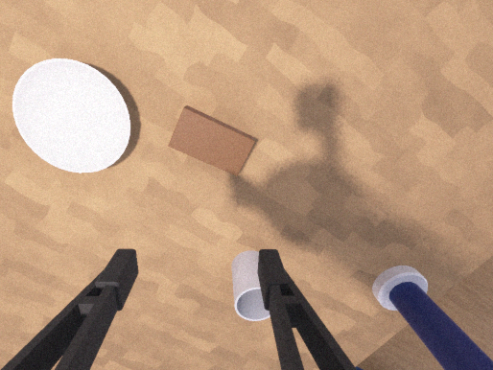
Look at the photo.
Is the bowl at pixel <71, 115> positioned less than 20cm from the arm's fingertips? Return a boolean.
false
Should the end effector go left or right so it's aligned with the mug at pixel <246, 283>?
Relative to my fingers, the mug at pixel <246, 283> is on my right.
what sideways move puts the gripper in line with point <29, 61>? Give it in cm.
Measured left/right from the fingertips, point <29, 61> sits 23.1cm to the left.
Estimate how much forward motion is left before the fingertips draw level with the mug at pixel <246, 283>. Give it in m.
Along where the gripper points, the separation between its tips and the mug at pixel <246, 283> is 0.184m.
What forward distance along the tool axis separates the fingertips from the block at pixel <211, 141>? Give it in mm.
Moving straight along its axis, the tool tip reaches the level of the block at pixel <211, 141> after 212mm.
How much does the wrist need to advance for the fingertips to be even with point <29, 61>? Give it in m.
The remaining forward travel before the fingers are even with point <29, 61> is 0.239m.
